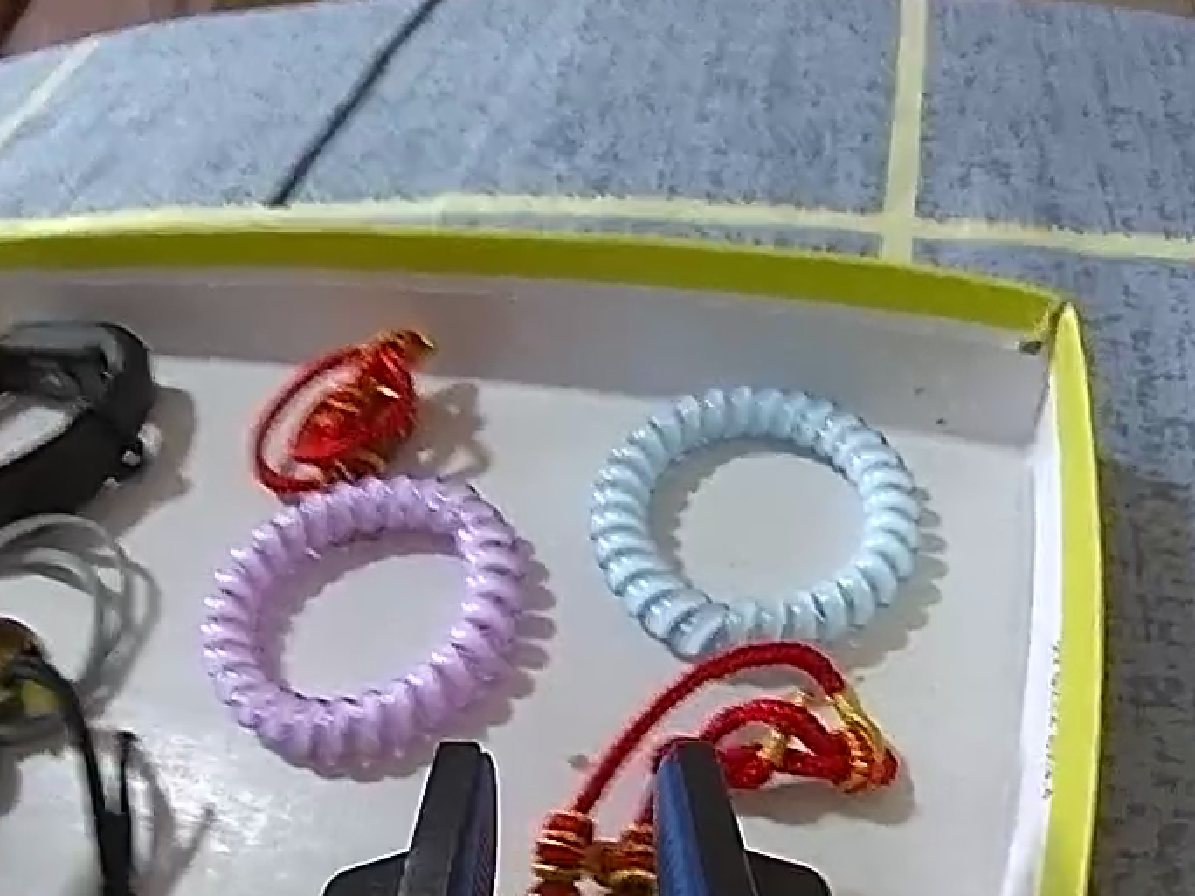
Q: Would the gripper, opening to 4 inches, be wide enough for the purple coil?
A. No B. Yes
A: B
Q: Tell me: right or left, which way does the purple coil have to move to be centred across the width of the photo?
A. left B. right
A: B
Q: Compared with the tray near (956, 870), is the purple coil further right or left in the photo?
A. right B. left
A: B
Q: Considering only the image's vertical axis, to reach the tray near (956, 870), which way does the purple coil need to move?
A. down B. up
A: A
